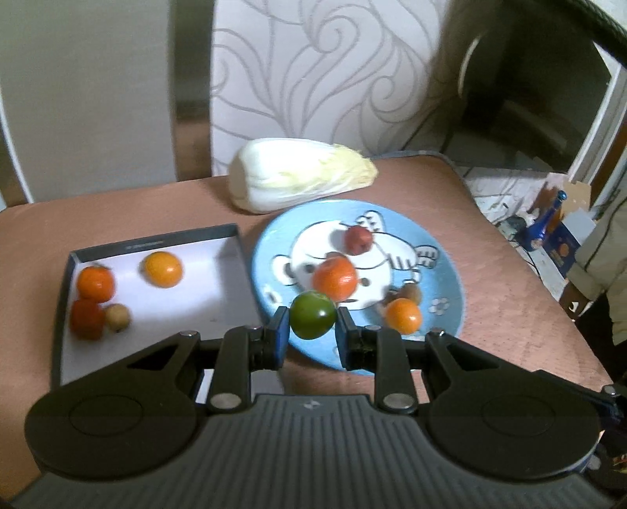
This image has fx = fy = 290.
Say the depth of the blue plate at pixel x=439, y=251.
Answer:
Maybe 0.292 metres.
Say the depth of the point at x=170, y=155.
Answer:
Maybe 0.372 metres.
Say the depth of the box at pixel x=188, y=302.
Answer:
Maybe 0.234 metres.
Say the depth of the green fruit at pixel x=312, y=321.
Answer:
Maybe 0.138 metres.
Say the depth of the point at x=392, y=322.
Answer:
Maybe 0.237 metres.
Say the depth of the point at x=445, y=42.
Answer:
Maybe 0.424 metres.
